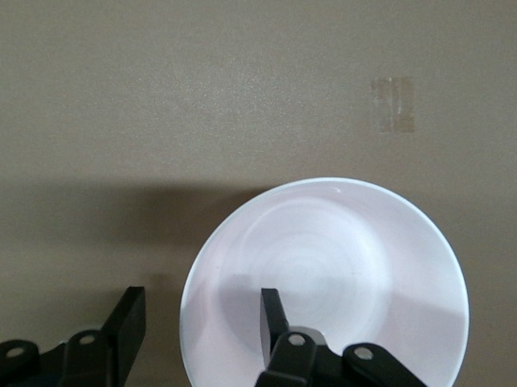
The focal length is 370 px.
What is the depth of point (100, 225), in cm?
18.5
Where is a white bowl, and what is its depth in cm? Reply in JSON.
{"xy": [364, 270], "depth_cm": 18.9}
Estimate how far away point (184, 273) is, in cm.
18.8
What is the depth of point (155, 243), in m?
0.19
